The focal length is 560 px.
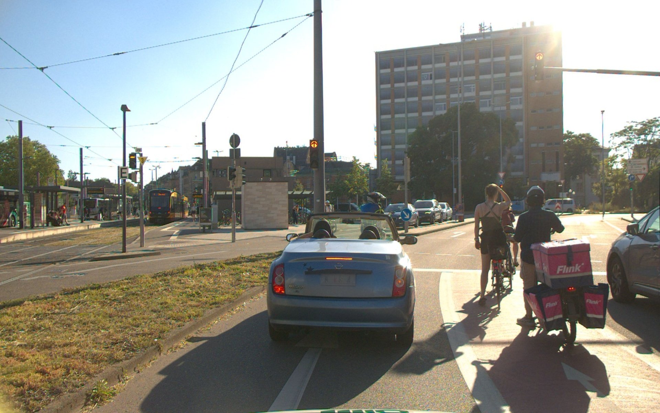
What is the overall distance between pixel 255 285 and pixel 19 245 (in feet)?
65.6

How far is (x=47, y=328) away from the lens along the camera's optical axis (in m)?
6.35

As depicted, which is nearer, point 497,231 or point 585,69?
point 497,231

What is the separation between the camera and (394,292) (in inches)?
226

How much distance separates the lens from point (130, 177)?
18075mm

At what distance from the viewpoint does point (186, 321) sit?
6705 millimetres

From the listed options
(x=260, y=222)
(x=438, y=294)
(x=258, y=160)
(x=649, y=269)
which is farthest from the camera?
(x=258, y=160)

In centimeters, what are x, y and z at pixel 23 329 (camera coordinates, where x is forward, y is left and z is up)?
(628, 353, -136)

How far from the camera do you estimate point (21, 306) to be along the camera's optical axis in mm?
7899

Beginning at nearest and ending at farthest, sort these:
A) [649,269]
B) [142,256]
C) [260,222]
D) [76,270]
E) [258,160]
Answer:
[649,269], [76,270], [142,256], [260,222], [258,160]

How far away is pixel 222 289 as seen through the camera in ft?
30.2

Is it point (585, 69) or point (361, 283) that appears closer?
point (361, 283)

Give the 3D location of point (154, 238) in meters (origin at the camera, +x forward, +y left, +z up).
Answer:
(26.64, 8.66, -1.62)

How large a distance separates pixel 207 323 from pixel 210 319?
0.46 feet

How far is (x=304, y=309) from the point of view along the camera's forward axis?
5.69 meters

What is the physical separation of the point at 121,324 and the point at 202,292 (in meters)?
2.34

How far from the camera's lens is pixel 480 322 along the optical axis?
737 centimetres

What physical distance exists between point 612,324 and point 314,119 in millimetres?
10896

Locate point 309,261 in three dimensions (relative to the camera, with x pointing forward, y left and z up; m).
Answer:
(5.89, 0.28, -0.59)

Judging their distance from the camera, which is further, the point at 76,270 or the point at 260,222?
the point at 260,222

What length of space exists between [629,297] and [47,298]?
9069 mm

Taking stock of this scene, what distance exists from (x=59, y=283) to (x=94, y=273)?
5.05ft

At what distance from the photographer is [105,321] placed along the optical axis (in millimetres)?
6681
